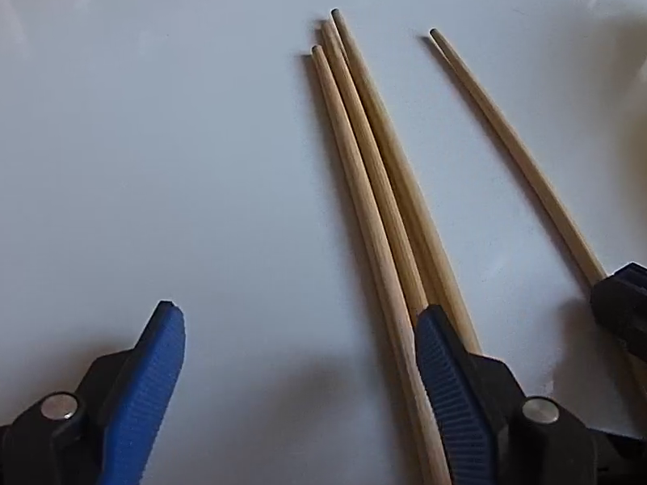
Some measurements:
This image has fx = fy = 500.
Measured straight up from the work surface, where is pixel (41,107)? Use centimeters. 0.0 centimetres.
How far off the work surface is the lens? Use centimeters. 13.9 centimetres.
